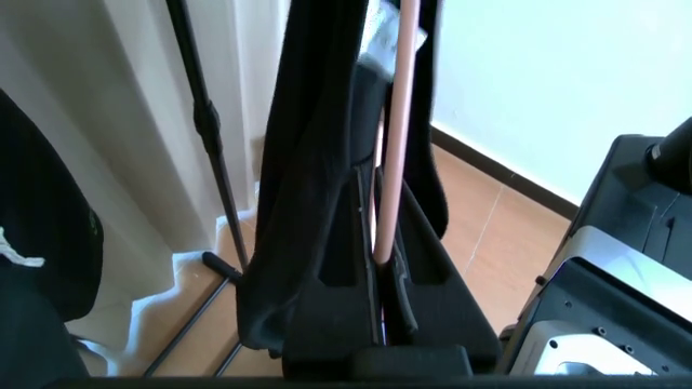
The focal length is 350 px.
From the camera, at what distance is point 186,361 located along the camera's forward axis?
1061mm

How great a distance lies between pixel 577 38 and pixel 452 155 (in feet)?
2.242

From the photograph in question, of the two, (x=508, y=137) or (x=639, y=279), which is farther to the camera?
(x=508, y=137)

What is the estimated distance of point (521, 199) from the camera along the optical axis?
5.085 feet

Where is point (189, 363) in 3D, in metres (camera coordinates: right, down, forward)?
(-0.466, 0.516, 1.059)

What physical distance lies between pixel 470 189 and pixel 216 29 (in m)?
1.220

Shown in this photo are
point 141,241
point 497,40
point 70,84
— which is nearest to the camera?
point 70,84

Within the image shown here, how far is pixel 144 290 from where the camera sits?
1.064 meters

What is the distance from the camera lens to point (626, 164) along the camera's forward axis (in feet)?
1.517

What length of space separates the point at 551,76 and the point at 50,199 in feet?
4.541

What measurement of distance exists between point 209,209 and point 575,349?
96.8 cm

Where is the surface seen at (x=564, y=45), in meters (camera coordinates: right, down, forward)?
(0.710, -0.474, 1.112)

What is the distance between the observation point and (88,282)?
52.6 cm

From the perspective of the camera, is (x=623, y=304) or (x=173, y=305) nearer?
(x=623, y=304)

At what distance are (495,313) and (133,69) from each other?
129.0cm

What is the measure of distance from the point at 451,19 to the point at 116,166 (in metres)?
1.165

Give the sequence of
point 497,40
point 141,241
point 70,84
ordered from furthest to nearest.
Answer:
point 497,40, point 141,241, point 70,84

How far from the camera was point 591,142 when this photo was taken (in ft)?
4.139

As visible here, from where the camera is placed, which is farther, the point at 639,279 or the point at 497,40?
the point at 497,40

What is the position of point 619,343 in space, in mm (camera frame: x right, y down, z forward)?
(280, 151, 351)

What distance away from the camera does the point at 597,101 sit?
1163mm

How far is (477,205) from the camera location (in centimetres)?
150.7

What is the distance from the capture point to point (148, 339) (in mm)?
1084
